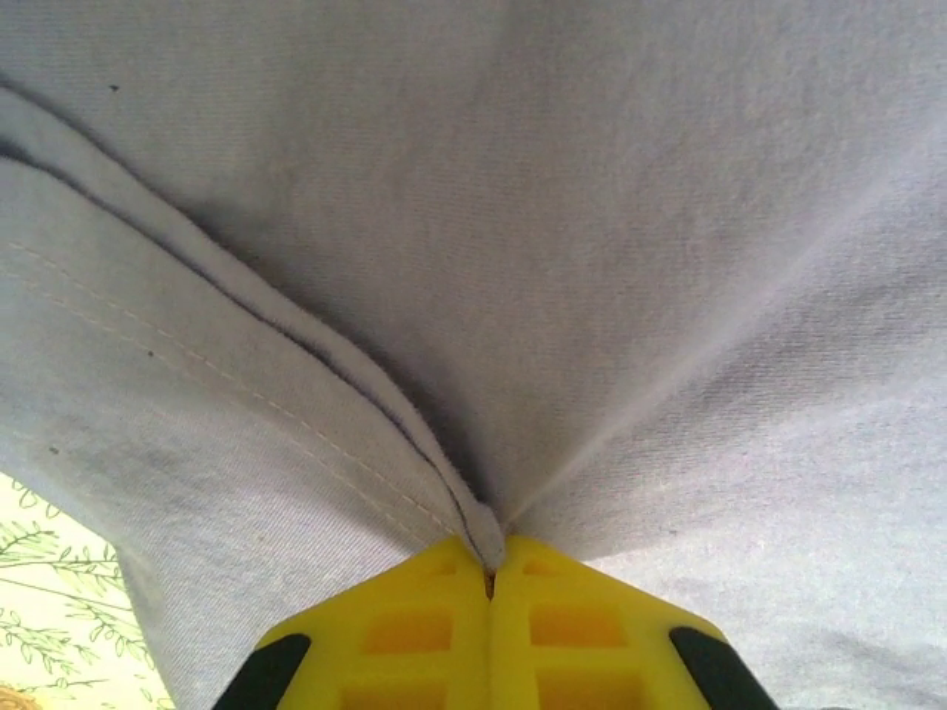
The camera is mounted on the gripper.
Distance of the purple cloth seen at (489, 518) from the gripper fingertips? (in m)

0.008 meters.

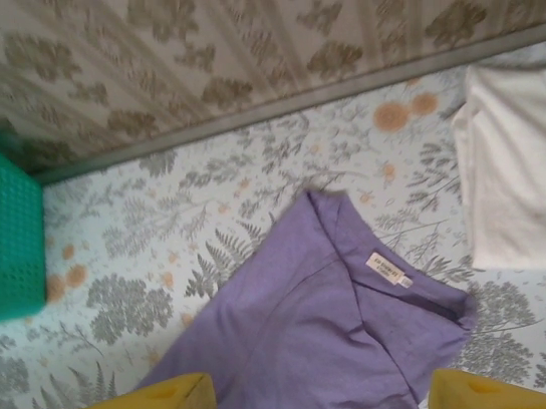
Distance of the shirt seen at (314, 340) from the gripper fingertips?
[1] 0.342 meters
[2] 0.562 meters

[1] 0.342 meters

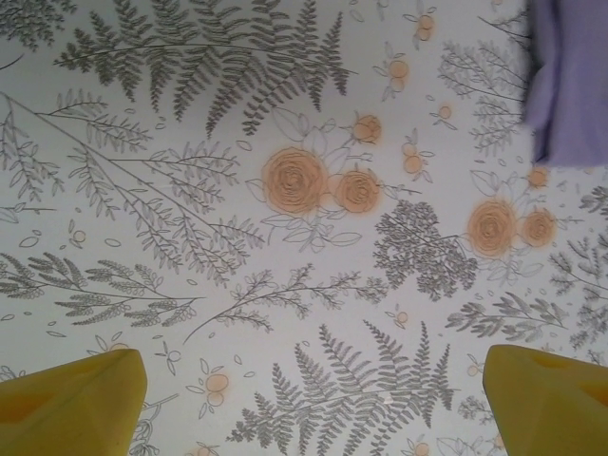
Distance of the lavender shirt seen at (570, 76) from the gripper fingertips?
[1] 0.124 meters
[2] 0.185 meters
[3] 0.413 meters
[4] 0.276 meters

[4] 0.276 meters

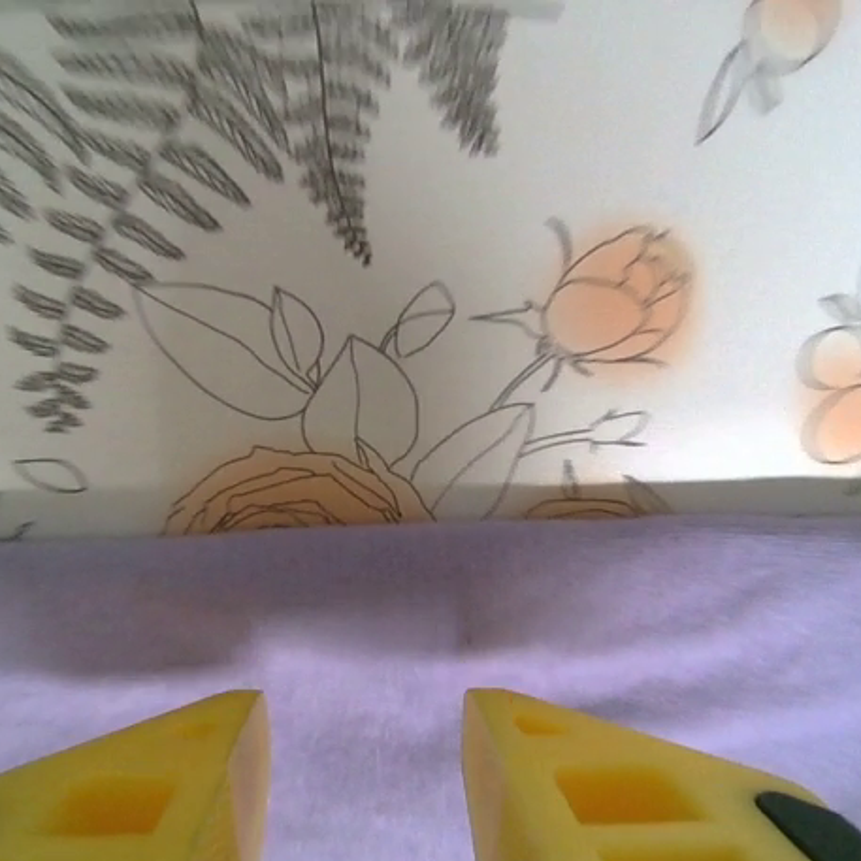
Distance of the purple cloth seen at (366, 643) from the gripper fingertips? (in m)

0.012 meters.

